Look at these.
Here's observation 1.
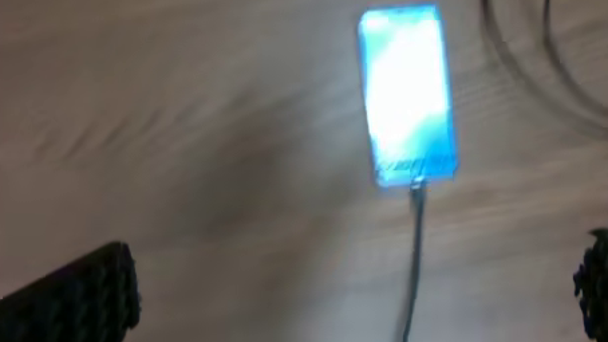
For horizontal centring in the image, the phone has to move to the left.
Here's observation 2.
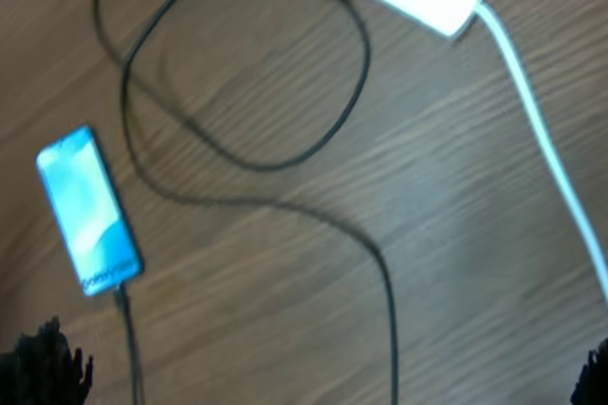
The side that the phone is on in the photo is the left.
